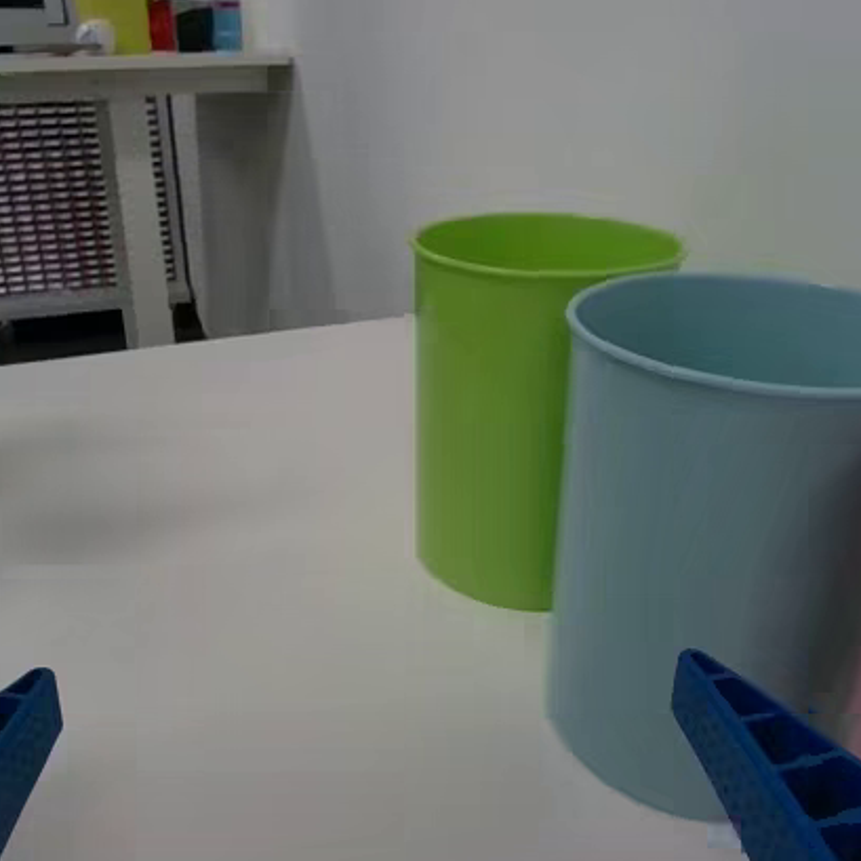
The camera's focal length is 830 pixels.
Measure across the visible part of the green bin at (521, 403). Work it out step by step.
Physical size ~ 25.9 cm
Opposite edges: (427, 568), (561, 216)
Apparent size = sqrt((561 - 427)**2 + (568 - 216)**2) = 377 px
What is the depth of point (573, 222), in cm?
56.4
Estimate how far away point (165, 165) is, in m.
3.329
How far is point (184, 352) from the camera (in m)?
1.002
